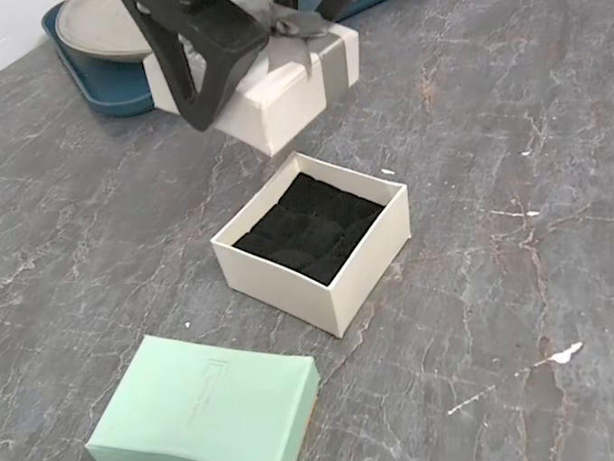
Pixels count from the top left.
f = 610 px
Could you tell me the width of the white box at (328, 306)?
3.0 inches
